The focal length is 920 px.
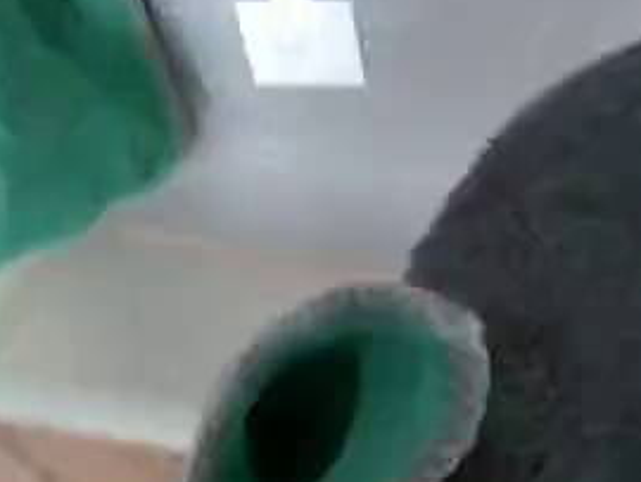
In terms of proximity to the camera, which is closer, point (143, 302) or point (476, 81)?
point (476, 81)

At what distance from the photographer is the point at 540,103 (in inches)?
7.27

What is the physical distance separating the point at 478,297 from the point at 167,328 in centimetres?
24.1

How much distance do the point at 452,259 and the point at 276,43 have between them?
18.8cm

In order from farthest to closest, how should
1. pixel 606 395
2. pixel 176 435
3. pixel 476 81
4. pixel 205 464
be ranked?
1. pixel 176 435
2. pixel 476 81
3. pixel 606 395
4. pixel 205 464

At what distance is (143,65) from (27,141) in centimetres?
5.2

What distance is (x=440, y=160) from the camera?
0.348 metres

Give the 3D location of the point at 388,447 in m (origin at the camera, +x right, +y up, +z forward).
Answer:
(0.009, -0.027, 0.122)

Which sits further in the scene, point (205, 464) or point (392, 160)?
point (392, 160)

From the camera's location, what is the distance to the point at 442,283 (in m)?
0.165

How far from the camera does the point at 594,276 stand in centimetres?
16.2

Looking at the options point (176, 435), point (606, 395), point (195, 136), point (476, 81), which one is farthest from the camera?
point (195, 136)

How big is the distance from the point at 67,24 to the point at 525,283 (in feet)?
0.724

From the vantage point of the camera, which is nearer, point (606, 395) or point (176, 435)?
point (606, 395)

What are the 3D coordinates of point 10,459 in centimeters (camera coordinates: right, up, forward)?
(-23.4, -16.4, 69.1)

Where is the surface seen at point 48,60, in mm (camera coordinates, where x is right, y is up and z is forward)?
(-96, 64, 319)

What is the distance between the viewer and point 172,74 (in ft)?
1.183

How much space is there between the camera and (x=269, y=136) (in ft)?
1.207

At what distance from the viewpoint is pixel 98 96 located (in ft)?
1.088

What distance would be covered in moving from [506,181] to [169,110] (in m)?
0.206

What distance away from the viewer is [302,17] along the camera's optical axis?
32.4 centimetres

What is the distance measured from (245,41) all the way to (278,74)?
18mm

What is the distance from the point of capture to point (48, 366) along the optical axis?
1.254 feet
